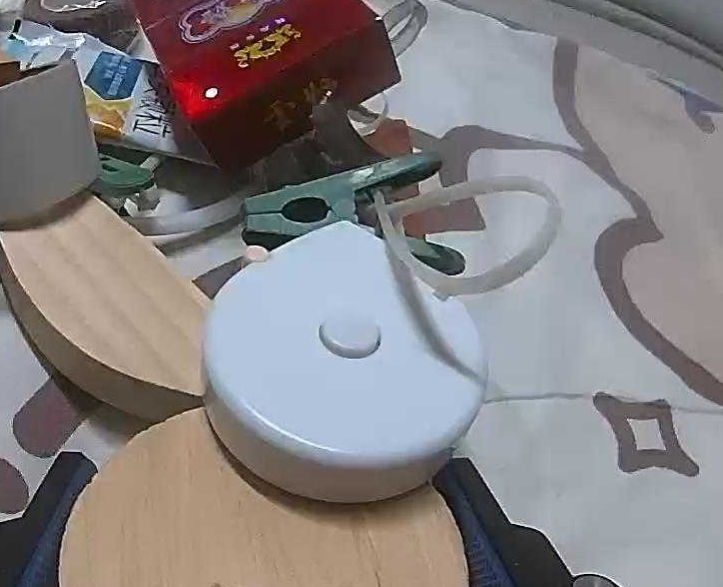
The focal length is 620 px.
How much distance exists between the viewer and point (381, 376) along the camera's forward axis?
10.1 centimetres

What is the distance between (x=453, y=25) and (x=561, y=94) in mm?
60

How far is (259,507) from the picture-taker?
0.303ft

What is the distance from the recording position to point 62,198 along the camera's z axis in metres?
0.123

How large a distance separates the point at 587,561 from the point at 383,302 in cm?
6.8

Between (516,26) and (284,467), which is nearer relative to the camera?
(284,467)

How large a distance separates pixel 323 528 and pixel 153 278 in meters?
0.062

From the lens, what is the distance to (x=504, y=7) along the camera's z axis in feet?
1.544

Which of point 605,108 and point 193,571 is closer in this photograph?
point 193,571

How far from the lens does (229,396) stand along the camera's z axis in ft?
0.306

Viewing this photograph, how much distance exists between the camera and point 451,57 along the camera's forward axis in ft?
0.861

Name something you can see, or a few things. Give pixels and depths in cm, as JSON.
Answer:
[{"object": "patterned bedsheet", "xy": [713, 323], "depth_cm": 18.6}]

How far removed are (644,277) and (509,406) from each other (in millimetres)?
90

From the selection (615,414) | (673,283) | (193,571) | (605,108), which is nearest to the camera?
(193,571)

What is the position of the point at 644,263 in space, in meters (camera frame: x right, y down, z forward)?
(0.100, -0.011, 0.201)

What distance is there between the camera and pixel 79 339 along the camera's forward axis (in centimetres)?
10.7

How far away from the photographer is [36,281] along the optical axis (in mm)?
111

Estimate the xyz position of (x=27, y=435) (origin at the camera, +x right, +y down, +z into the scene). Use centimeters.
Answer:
(-6.4, 2.7, 10.4)
